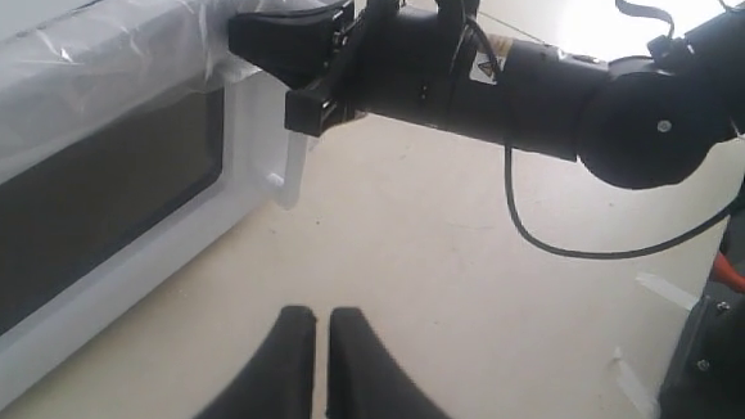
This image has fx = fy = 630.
Input: Given the gripper's current pointing direction, how far ahead of the fingertips is the microwave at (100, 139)?
Output: 23 centimeters along the approach axis.
Input: Figure out whether the microwave lies left or right of the hand.
Output: Going by the photo, left.
